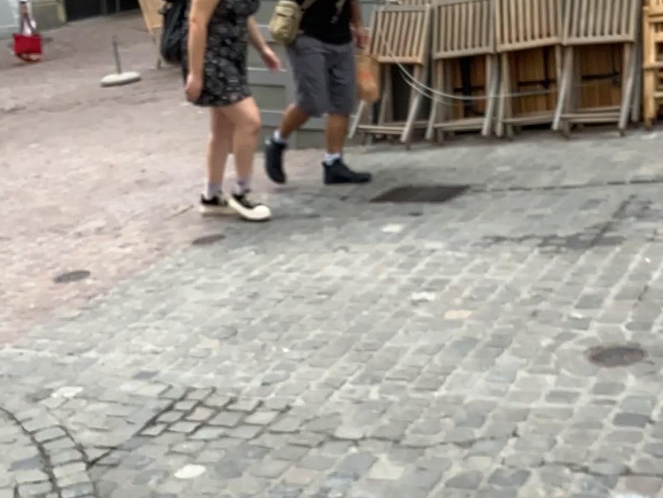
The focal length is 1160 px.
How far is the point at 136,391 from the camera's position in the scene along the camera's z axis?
3932 millimetres

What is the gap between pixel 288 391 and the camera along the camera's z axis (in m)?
3.77

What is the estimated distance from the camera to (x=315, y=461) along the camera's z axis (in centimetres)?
322

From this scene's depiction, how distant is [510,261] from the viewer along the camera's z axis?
4.82 metres

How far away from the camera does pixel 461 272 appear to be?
4.77 m

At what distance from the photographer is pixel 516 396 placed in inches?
137
